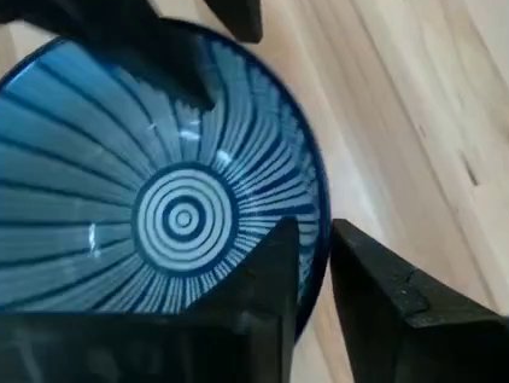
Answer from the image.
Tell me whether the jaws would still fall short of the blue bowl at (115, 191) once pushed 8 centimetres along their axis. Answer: no
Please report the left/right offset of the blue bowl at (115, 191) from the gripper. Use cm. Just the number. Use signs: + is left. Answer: 7.2
